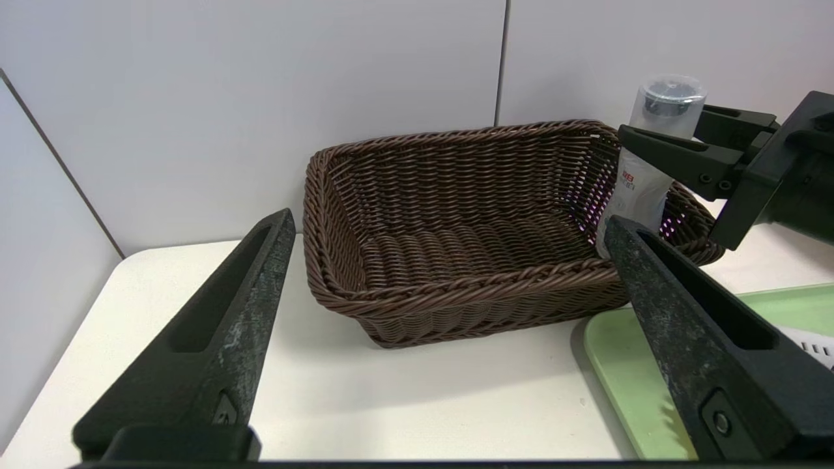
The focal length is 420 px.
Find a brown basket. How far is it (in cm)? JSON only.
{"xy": [457, 305], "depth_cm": 26.7}
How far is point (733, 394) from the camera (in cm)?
7.1
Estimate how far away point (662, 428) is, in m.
0.287
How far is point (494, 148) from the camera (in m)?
0.409
